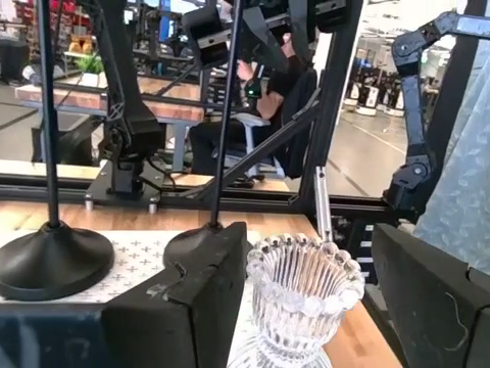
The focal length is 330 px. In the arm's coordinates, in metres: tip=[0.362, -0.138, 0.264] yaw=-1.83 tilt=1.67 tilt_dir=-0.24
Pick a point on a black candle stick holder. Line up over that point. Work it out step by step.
Black candle stick holder: at (56, 261)
Going straight down, the gripper lands at: (294, 324)
Gap right in the image ~ -0.135 m
Gap up in the image ~ 0.080 m
Image right, in the arm's axes = (cos(yaw), sin(yaw)) = (cos(-1.83), sin(-1.83)) = (-0.256, -0.967)
Image up, in the arm's axes = (-sin(yaw), cos(yaw)) = (0.967, -0.256)
Move = gap right * image right + gap up * image up = -0.135 * (-0.256, -0.967) + 0.080 * (0.967, -0.256) = (0.112, 0.110) m
Target = tip + move = (0.362, -0.138) + (0.112, 0.110) = (0.474, -0.028) m
Length of the move = sqrt(0.112**2 + 0.110**2) = 0.157 m
Lined up before moving (within 0.02 m)? 0.157 >= 0.02, so no
